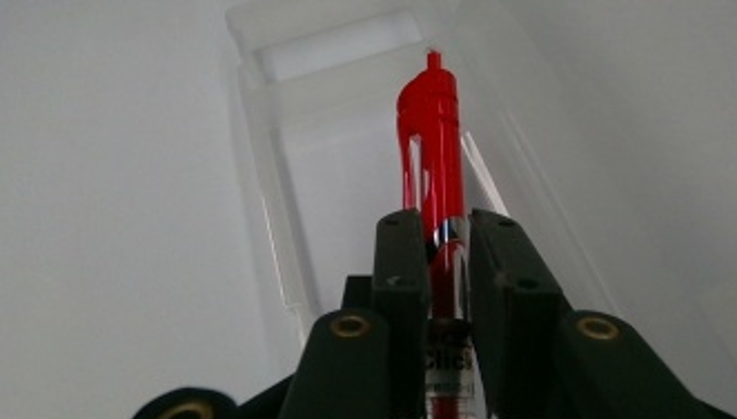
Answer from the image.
### If I'm looking through this camera, how far away is pixel (25, 319)?
roughly 0.151 m

### Length of the straight line joining pixel (375, 152) and pixel (254, 134)?
roughly 0.044 m

### Please compute the straight-line distance between pixel (524, 284) and pixel (323, 230).
roughly 0.088 m

### Depth to pixel (359, 88), please.
roughly 0.177 m

### Out of pixel (85, 161) and pixel (323, 230), which one is the farther away?
pixel (85, 161)

